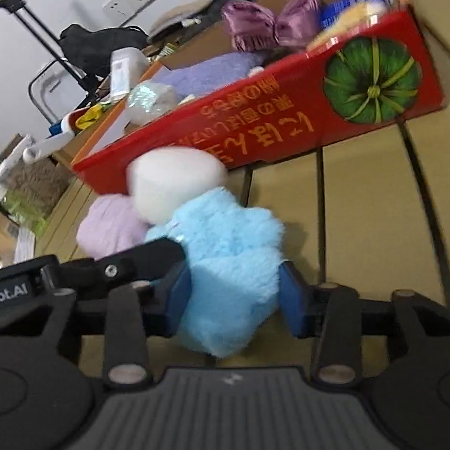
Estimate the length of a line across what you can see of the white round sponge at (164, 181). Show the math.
True span ≈ 5.8 cm
Edge pixels: (133, 202), (208, 153)
Span in pixels = √((208 - 133)² + (202 - 153)²) = 90 px
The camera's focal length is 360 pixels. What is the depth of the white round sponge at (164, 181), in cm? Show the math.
Distance = focal length × true span / span in pixels = 360 × 5.8 / 90 = 23.2 cm
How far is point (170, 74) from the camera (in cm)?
43.9
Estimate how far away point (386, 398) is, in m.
0.05
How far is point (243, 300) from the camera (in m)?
0.14
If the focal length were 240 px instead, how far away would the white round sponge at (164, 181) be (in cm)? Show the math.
Distance = focal length × true span / span in pixels = 240 × 5.8 / 90 = 15.5 cm
